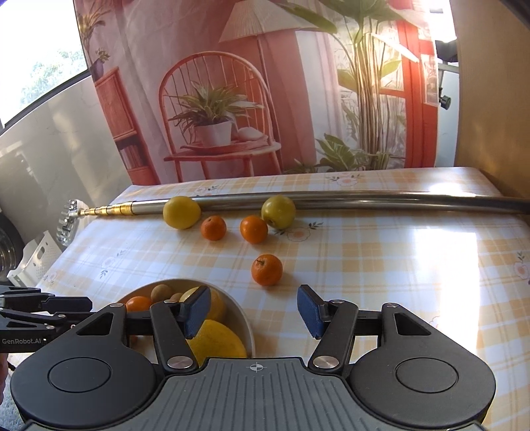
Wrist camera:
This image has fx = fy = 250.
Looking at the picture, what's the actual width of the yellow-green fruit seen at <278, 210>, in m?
0.05 m
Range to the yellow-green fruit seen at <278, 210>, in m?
0.33 m
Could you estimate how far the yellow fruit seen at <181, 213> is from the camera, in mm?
379 mm
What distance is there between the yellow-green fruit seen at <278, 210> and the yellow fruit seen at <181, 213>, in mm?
156 mm
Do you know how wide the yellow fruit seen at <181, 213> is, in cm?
6 cm
